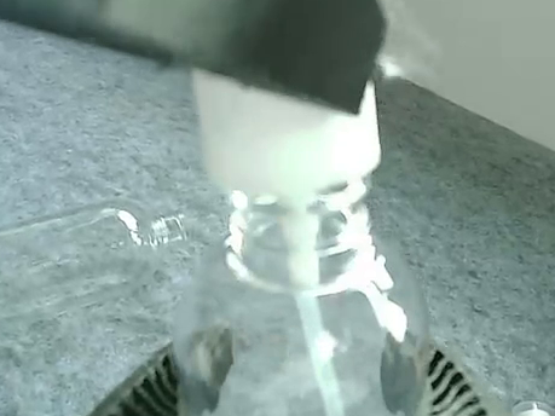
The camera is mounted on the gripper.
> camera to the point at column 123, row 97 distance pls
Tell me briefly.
Around 38.8cm.
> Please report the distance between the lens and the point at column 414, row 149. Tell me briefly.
Its depth is about 41.5cm.
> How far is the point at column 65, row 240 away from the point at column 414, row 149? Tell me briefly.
They're about 25.8cm apart.
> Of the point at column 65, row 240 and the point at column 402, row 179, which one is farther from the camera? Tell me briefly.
The point at column 402, row 179, by depth.
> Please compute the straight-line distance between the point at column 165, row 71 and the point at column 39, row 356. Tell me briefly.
~25.7cm
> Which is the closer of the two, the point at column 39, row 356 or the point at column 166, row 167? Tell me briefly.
The point at column 39, row 356 is nearer.
